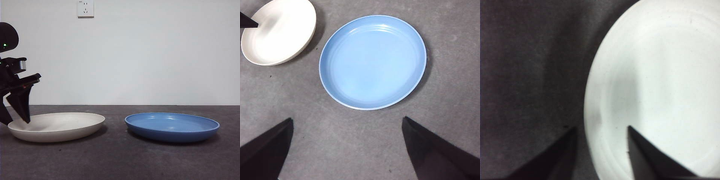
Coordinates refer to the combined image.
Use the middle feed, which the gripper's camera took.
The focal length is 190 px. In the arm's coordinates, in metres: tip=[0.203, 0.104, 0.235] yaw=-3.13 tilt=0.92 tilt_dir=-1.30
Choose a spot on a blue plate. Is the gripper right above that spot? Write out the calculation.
Blue plate: at (373, 61)
Spot straight below the gripper: (390, 159)
Error right in the image ≈ -0.012 m
Error up in the image ≈ 0.176 m
Image right, in the arm's axes = (cos(yaw), sin(yaw)) = (cos(-3.13), sin(-3.13)) = (-1.000, -0.012)
Image up, in the arm's axes = (-sin(yaw), cos(yaw)) = (0.012, -1.000)
Move = error right × image right + error up × image up = -0.012 × (-1.000, -0.012) + 0.176 × (0.012, -1.000) = (0.014, -0.176) m
Goal = tip + move = (0.203, 0.104) + (0.014, -0.176) = (0.217, -0.072) m
Length of the move = √(0.014² + (-0.176)²) = 0.177 m
Lined up (within 0.02 m)? 0.177 ≥ 0.02, so no
